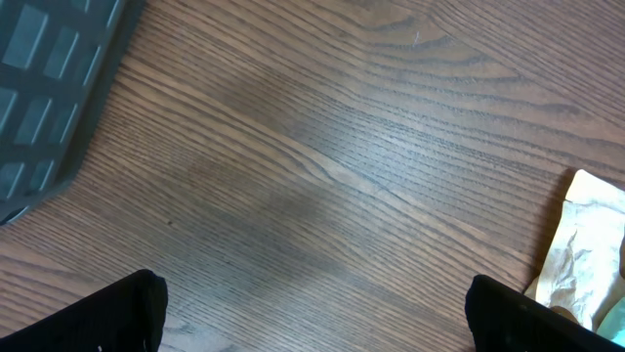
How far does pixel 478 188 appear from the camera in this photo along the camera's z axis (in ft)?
0.806

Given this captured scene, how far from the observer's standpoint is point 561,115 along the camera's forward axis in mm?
245

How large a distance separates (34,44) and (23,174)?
0.228 feet

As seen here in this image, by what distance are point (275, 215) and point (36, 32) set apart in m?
0.167

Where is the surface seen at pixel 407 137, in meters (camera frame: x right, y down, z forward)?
(0.072, -0.030, 0.241)

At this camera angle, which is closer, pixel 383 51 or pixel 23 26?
pixel 23 26

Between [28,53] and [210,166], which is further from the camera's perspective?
[210,166]

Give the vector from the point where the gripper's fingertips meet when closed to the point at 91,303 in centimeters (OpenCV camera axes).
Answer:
(-4.8, -0.6, -2.6)

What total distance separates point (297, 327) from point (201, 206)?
0.119m

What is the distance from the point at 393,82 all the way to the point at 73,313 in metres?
0.227

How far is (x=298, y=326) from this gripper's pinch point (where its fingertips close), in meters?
0.172

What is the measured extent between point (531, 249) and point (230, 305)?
24.1cm

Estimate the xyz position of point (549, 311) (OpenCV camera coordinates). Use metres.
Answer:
(0.053, 0.030, 0.070)

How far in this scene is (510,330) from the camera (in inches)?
3.01

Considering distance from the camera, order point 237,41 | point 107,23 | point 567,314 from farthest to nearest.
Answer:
point 567,314, point 237,41, point 107,23

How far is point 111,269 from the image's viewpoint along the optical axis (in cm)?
23.7

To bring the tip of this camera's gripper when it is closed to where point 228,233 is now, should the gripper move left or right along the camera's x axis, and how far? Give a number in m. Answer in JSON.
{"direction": "left", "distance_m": 0.063}

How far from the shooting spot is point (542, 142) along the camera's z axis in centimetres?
24.5

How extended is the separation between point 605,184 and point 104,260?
0.391 m

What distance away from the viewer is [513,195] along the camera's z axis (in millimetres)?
247

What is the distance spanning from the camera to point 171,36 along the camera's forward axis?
0.228 meters

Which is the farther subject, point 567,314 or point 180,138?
point 567,314

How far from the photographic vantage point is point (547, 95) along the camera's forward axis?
0.243 meters

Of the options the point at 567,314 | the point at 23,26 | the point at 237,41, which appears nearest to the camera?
the point at 23,26

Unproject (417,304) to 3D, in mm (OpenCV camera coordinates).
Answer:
(82, 101, 249)

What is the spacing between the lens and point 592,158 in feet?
0.813

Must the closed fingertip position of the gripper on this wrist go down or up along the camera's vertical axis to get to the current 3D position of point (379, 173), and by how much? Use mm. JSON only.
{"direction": "up", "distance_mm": 36}
